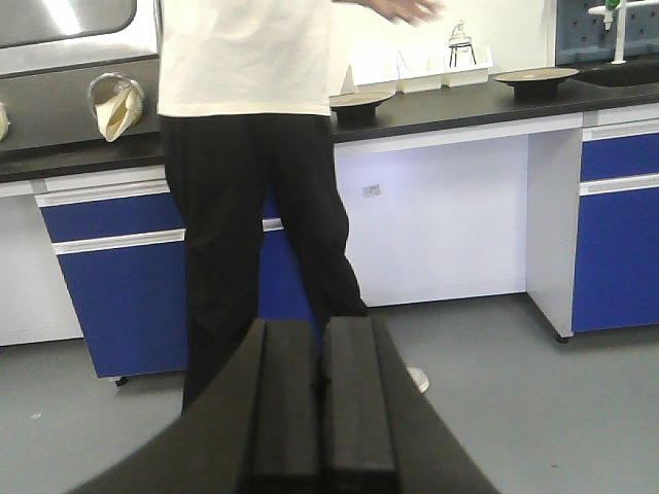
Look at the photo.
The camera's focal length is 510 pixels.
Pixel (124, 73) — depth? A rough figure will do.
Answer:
approx. 141 cm
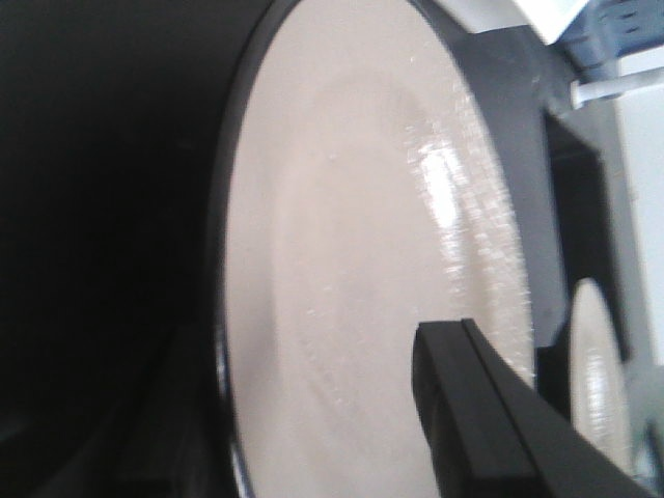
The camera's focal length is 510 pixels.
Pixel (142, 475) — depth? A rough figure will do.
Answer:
approx. 7 cm
